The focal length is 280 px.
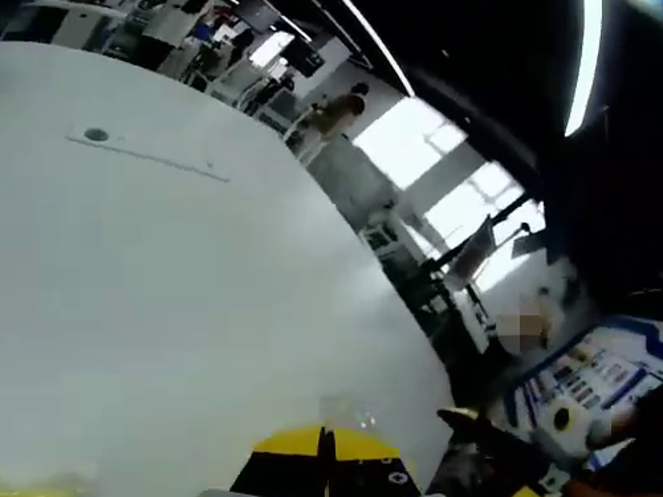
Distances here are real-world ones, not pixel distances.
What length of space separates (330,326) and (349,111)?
10.907 feet

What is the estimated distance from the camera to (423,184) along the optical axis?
4.723m

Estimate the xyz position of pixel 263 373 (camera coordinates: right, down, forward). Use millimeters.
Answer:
(-64, 113, 236)

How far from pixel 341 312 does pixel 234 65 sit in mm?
2445

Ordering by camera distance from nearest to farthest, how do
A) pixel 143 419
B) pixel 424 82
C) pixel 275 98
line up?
pixel 143 419, pixel 275 98, pixel 424 82

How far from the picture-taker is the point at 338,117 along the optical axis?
319.0cm

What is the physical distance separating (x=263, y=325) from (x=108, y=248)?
179 millimetres

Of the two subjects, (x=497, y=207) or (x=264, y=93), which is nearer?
(x=264, y=93)

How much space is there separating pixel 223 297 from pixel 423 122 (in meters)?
5.567

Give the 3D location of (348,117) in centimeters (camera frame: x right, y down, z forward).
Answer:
(20.3, -163.8, 320.9)

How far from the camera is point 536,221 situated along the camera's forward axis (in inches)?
135.38

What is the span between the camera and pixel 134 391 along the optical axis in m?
0.136

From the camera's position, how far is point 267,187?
1.872 ft

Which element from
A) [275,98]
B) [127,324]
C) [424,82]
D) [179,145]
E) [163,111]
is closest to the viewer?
[127,324]

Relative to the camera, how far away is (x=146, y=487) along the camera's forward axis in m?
0.092

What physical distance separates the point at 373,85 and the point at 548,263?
5.880 meters

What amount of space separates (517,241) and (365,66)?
19.476 ft

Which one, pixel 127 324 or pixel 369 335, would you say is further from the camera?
pixel 369 335

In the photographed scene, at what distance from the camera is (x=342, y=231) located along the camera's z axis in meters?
0.746

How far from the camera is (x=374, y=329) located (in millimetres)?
474

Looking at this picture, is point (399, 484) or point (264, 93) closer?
point (399, 484)

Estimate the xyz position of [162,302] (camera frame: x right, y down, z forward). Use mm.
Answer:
(-145, 41, 206)

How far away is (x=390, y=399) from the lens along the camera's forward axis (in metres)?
0.353
